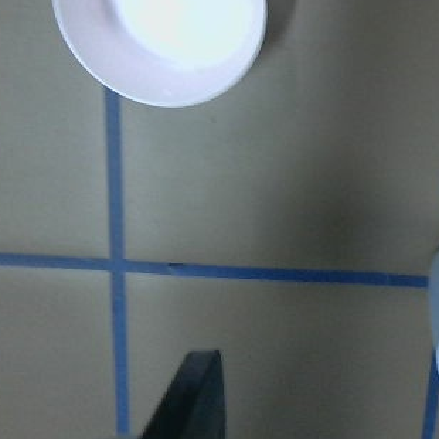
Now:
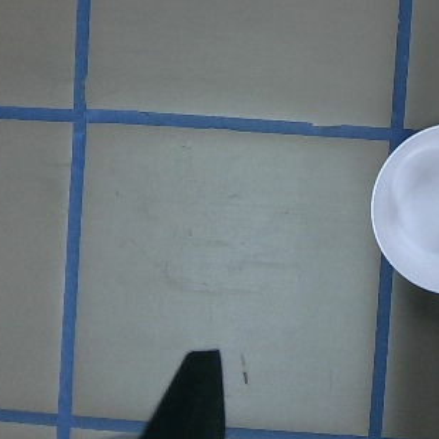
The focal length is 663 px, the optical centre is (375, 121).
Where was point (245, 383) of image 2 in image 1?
out of view
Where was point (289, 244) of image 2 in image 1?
out of view
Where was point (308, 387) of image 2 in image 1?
[31, 204]
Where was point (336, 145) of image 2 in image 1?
out of view
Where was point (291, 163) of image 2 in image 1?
out of view
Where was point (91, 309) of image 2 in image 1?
out of view
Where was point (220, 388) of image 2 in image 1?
on the gripper
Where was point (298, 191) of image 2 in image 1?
out of view
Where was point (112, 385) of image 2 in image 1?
out of view
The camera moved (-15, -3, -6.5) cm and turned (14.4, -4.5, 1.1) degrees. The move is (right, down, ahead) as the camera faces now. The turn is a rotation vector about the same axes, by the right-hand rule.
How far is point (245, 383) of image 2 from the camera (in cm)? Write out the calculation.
Match in image 1: out of view, so can't triangulate
Depth ≈ 51.5 cm
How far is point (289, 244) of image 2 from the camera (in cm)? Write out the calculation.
Match in image 1: out of view, so can't triangulate
Depth ≈ 50.9 cm
